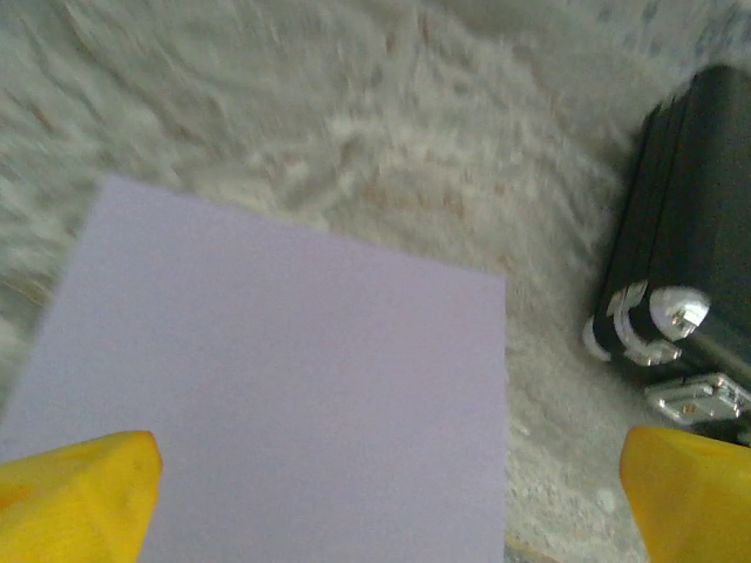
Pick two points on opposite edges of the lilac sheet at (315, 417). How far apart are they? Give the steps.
True size ~ 20.0 cm
Opposite edges: (38, 345), (503, 467)
Size in pixels = sqrt((503 - 38)**2 + (467 - 345)**2) = 481 px
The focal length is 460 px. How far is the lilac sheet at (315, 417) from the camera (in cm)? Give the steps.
Depth = focal length * true size / size in pixels = 460 * 20.0 / 481 = 19.1 cm
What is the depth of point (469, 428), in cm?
21.2
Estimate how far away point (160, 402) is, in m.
0.178
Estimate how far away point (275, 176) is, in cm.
22.9
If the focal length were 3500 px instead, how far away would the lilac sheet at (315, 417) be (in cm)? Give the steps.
Depth = focal length * true size / size in pixels = 3500 * 20.0 / 481 = 145.5 cm
